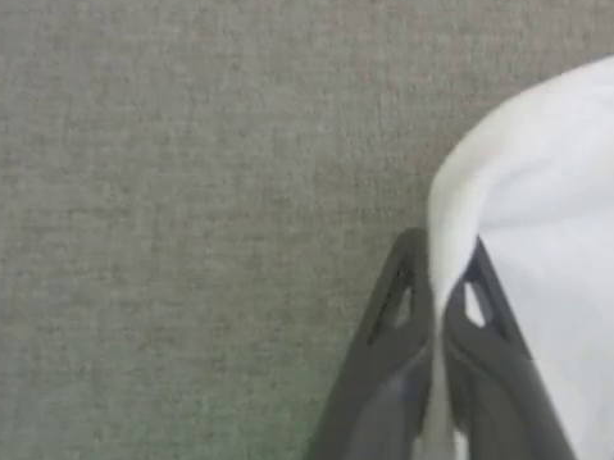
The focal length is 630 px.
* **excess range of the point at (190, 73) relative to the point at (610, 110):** 3.1 cm
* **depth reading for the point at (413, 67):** 14.9 cm
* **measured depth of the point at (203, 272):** 14.5 cm
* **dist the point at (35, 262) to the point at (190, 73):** 5.5 cm
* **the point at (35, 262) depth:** 15.1 cm
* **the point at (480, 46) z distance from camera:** 14.9 cm
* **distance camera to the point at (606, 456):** 11.6 cm
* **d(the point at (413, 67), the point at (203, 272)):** 6.8 cm
